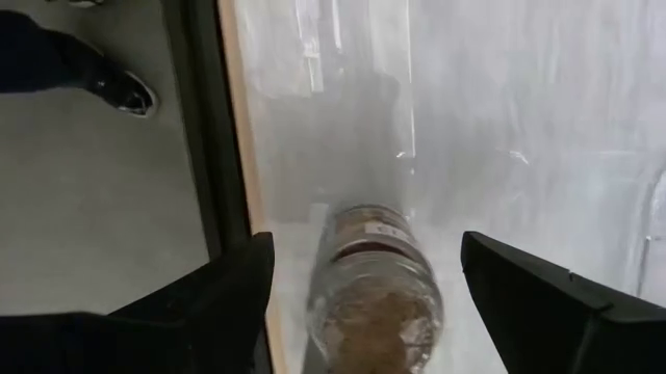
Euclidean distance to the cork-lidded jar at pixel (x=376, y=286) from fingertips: 20 millimetres
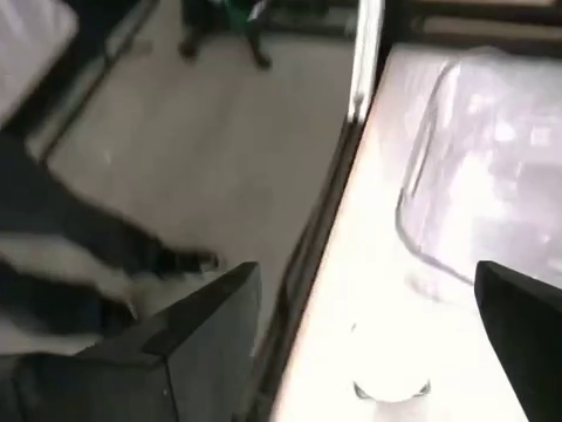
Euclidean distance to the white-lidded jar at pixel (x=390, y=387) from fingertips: 212 millimetres
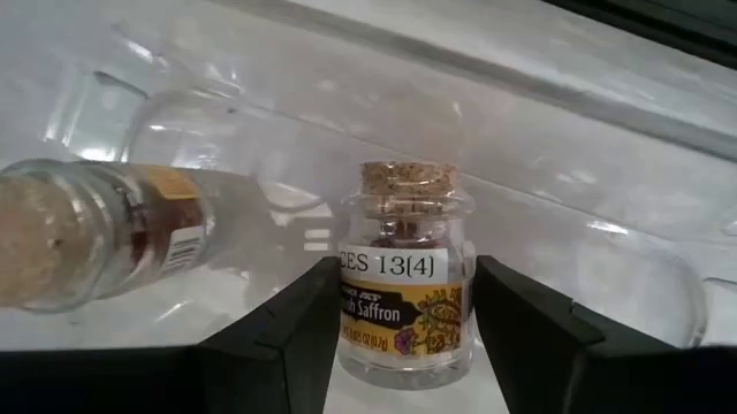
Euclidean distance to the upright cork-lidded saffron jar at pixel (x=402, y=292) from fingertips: 18 millimetres
